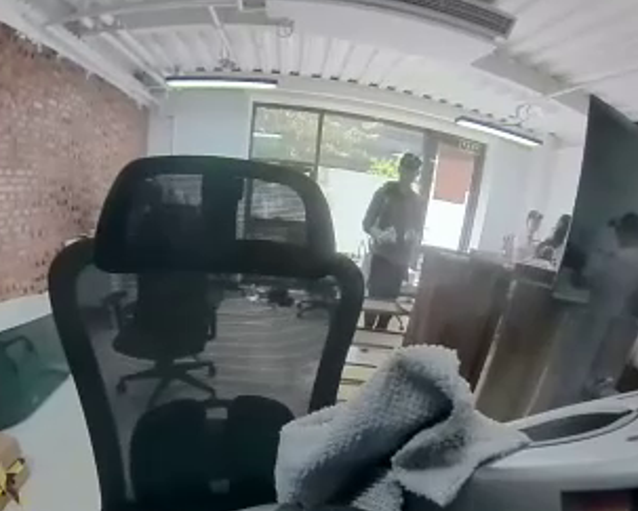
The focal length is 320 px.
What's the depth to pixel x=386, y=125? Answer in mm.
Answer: The camera is 4075 mm from pixel x=386, y=125.
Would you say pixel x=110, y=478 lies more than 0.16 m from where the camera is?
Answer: yep
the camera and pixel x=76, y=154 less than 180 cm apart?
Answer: nope
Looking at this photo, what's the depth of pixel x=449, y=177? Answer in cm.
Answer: Estimated at 415.7 cm.
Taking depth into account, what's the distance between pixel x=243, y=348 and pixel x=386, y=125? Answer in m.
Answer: That's roughly 4.160 m.
